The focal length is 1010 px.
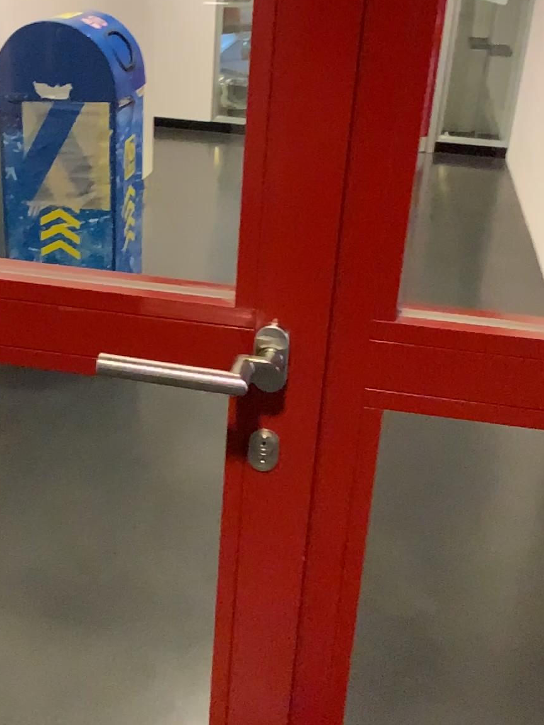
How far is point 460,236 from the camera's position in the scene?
2.10m

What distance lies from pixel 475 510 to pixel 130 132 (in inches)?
59.8

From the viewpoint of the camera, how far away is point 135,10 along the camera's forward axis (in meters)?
4.84

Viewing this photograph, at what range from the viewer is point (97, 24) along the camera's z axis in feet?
10.3

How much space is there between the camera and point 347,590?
3.54 feet

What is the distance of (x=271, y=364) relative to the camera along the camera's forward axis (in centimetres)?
95

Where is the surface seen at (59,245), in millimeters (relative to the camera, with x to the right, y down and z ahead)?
(-674, -369, 3169)

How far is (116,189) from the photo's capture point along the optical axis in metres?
3.13

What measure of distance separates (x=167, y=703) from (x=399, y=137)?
1443 mm

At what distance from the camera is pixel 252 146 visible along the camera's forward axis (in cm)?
89

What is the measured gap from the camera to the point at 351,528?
1.04 m

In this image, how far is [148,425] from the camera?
3037mm

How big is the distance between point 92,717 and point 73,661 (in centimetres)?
17

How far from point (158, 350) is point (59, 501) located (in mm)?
1736

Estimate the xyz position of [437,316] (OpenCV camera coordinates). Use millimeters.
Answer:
(156, -43, 955)

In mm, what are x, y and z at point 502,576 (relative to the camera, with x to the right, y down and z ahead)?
(560, 519, 2455)
